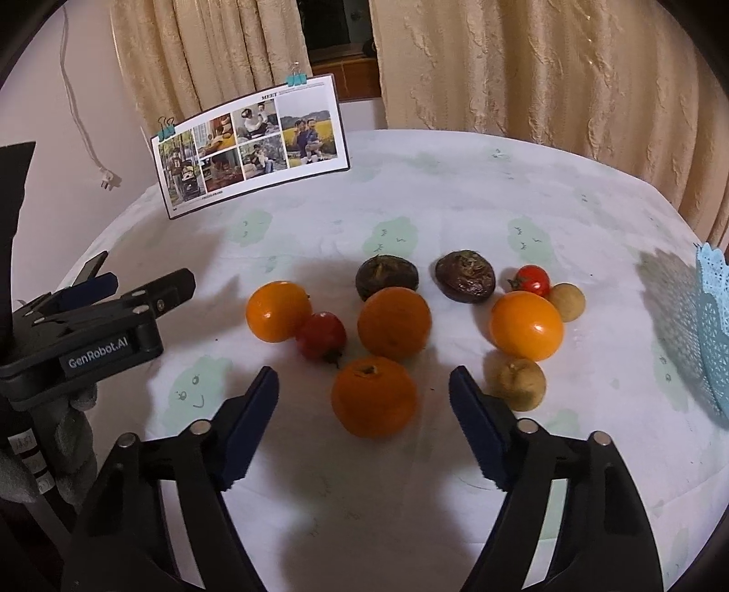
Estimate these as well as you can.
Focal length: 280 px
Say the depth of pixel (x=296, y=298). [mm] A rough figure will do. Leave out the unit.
159
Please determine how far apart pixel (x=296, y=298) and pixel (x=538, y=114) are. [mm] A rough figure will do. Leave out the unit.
595
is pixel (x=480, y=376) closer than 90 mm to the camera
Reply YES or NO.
NO.
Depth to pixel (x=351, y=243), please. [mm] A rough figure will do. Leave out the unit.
231
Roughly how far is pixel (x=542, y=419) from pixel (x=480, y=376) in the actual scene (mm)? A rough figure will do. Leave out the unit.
43
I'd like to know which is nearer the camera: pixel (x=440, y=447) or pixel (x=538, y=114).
pixel (x=440, y=447)
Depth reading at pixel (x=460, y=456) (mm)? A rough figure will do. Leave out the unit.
111
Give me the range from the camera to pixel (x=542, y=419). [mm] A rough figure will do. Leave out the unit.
112
